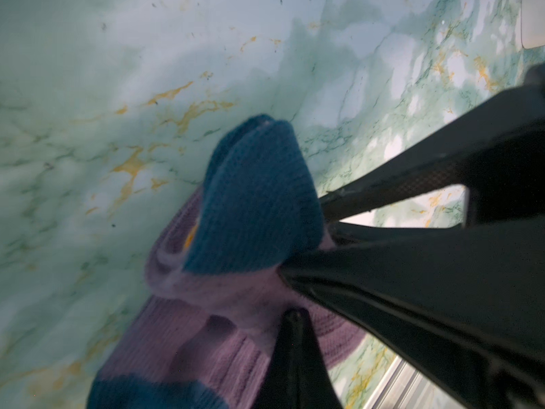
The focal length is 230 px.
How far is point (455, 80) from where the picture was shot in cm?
17.9

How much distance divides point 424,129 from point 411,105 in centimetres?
2.4

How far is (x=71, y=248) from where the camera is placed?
0.290 feet

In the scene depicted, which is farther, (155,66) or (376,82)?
(376,82)

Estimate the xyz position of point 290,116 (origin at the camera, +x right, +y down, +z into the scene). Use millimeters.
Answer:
(10, -43, 116)

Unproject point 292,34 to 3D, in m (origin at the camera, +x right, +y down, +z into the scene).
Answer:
(0.010, -0.080, 0.110)

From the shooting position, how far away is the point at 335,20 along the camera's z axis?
119mm

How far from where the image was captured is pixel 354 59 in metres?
0.13

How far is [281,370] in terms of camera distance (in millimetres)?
67

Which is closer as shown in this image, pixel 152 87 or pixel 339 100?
pixel 152 87

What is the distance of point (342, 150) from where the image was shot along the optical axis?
135mm

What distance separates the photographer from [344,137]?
134 millimetres

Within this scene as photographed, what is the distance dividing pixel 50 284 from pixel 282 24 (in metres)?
0.14

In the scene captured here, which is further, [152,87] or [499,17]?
[499,17]

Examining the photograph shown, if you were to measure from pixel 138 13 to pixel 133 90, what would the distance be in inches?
1.00

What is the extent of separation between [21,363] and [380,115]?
0.20 m

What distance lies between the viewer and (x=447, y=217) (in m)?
0.20

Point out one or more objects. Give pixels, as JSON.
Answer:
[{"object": "socks", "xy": [254, 198]}]
